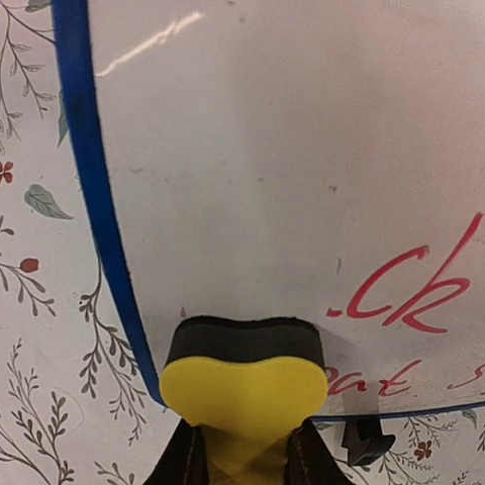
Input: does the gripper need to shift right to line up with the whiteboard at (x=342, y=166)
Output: Yes
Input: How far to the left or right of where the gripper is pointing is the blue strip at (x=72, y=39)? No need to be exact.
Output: Left by 1 in
